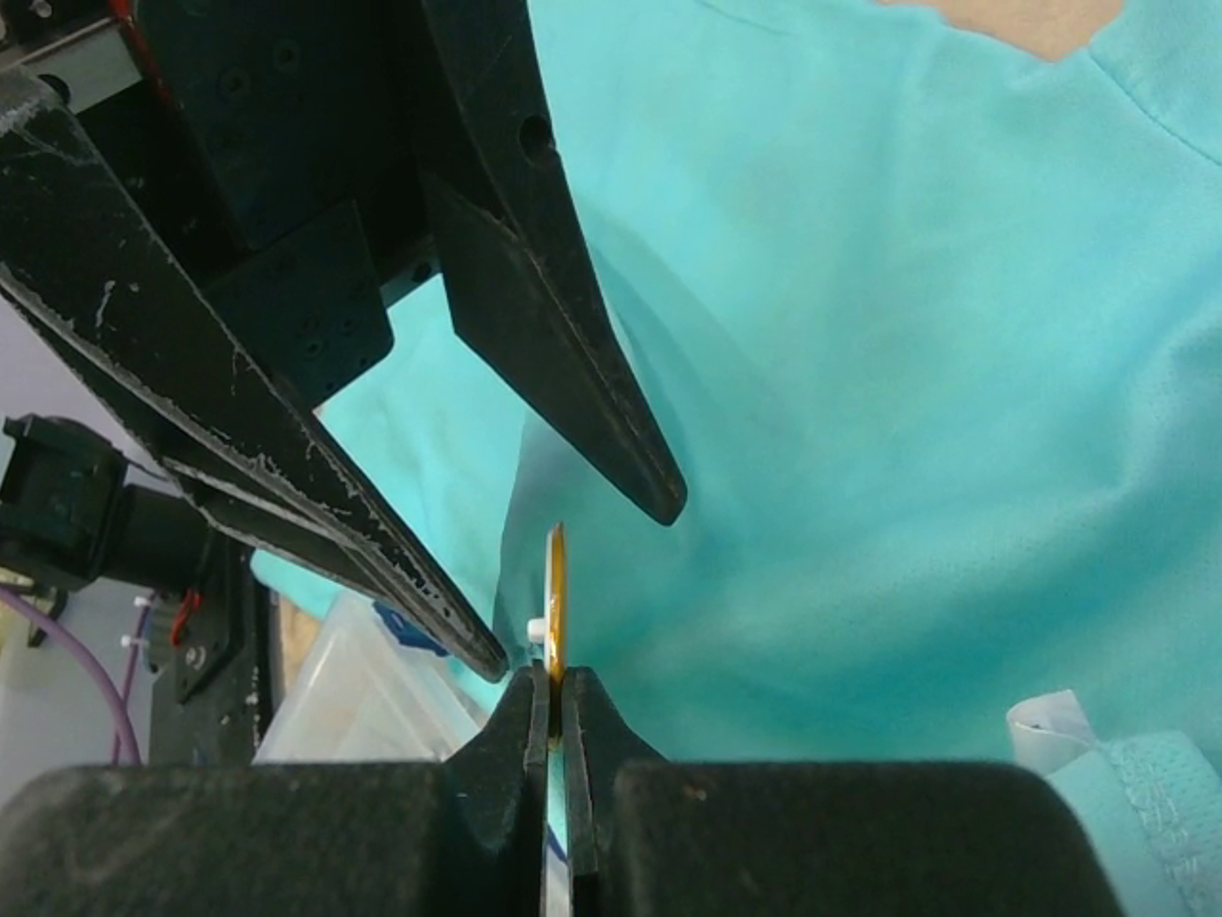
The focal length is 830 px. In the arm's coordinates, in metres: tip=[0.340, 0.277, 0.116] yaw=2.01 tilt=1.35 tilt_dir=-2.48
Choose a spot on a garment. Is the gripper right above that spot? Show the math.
Garment: at (980, 266)
Going straight down, the gripper lands at: (835, 749)
Gap right in the picture: about 0.067 m
Gap up in the picture: about 0.117 m
Picture right, in the arm's axes = (cos(yaw), sin(yaw)) = (cos(2.01), sin(2.01)) = (-0.425, 0.905)
Picture up, in the arm's axes = (-sin(yaw), cos(yaw)) = (-0.905, -0.425)
Move = gap right * picture right + gap up * picture up = 0.067 * (-0.425, 0.905) + 0.117 * (-0.905, -0.425) = (-0.134, 0.011) m
Goal = tip + move = (0.340, 0.277) + (-0.134, 0.011) = (0.206, 0.288) m
Length of the move = sqrt((-0.134)^2 + 0.011^2) = 0.134 m
Lined up (within 0.02 m)? 0.134 >= 0.02, so no
